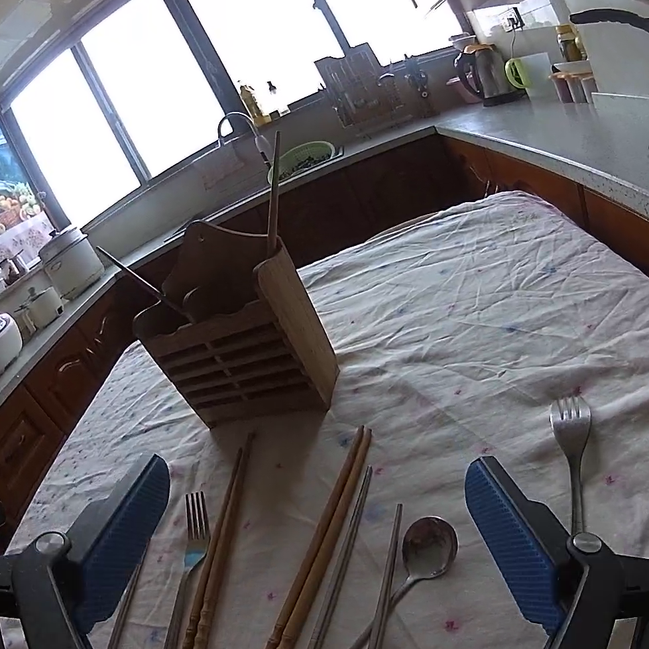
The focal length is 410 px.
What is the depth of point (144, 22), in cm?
157.7
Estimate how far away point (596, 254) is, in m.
0.343
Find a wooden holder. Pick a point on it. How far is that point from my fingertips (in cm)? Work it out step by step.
Where the fingertips would meet: pixel (317, 458), depth ≈ 12.9 cm
Wooden holder: pixel (252, 353), depth ≈ 33.6 cm
Ahead = object depth − fingertip depth = 33.6 − 12.9 = 20.7 cm
Right of the fingertips ≈ -5.2 cm
Down from the fingertips ≈ -3.1 cm
Distance = √(ahead² + right² + down²) = √(20.7² + (-5.2)² + (-3.1)²) = 21.6 cm
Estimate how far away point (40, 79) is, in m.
1.698
